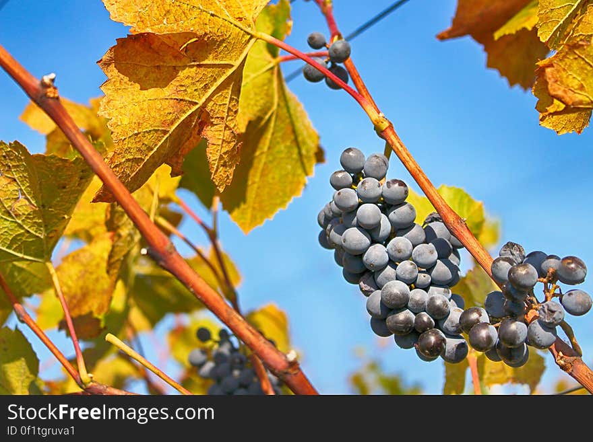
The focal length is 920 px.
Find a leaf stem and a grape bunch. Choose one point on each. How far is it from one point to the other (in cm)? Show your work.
Leaf stem: pixel (69, 324), depth ~ 54.6 cm
Grape bunch: pixel (394, 258), depth ~ 49.9 cm
Gap across the image ~ 19.2 cm
Depth gap = 54.6 - 49.9 = 4.7 cm
Total distance = sqrt(gap across the image**2 + depth gap**2) = sqrt(19.2**2 + 4.7**2) = 19.8 cm
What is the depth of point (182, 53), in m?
0.532
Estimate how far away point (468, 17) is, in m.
0.698
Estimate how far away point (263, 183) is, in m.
0.685
